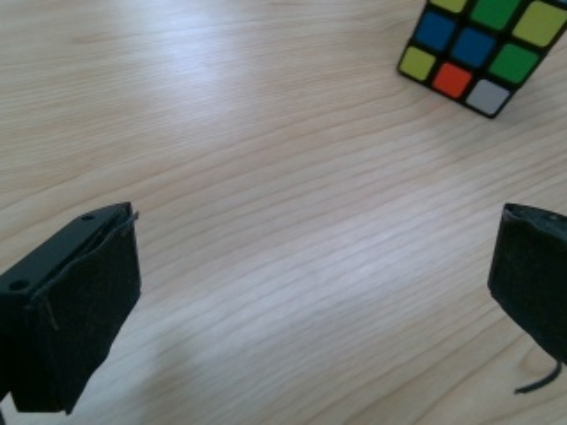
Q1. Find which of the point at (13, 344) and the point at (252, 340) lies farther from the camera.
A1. The point at (252, 340).

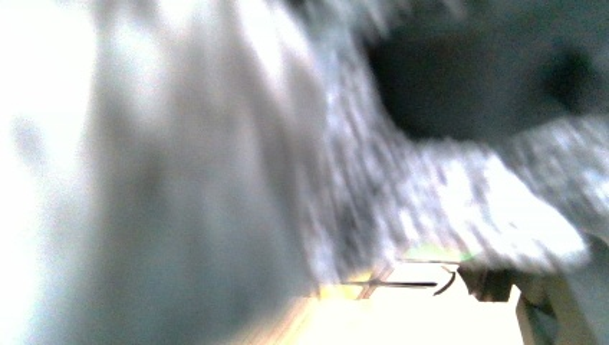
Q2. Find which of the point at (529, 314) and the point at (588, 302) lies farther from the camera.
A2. The point at (529, 314).

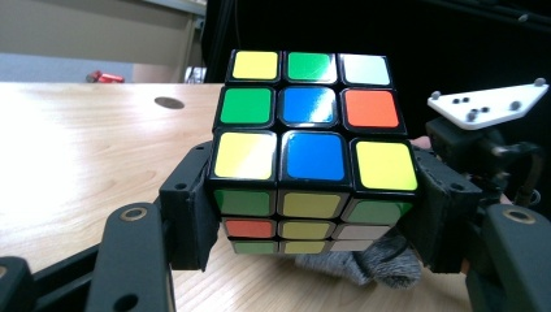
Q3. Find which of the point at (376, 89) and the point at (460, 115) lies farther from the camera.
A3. The point at (460, 115).

